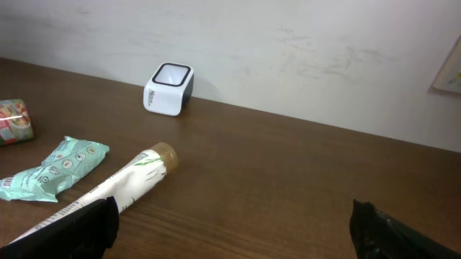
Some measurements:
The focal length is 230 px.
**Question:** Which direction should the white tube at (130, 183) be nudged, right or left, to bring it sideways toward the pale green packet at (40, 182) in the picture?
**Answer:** Left

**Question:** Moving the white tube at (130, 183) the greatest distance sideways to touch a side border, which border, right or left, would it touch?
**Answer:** Right

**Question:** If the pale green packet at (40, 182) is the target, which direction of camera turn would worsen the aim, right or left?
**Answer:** Right

